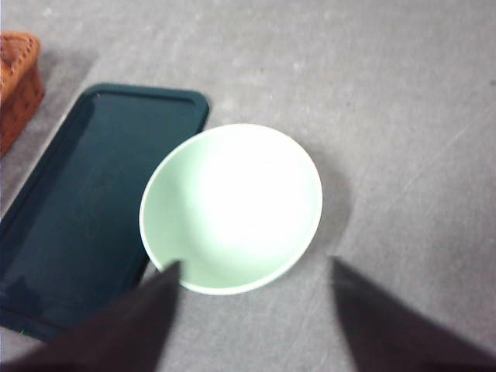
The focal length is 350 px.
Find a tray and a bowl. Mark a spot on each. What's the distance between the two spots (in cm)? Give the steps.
Tray: pixel (74, 210), depth ≈ 33.8 cm
Bowl: pixel (231, 208), depth ≈ 31.6 cm
Offset in the image plane ≈ 15.2 cm
Depth offset = 33.8 − 31.6 = 2.2 cm
Distance = √(offset in the image plane² + depth offset²) = √(15.2² + 2.2²) = 15.4 cm
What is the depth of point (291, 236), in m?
0.287
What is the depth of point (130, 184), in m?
0.342
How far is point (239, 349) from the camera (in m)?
0.258
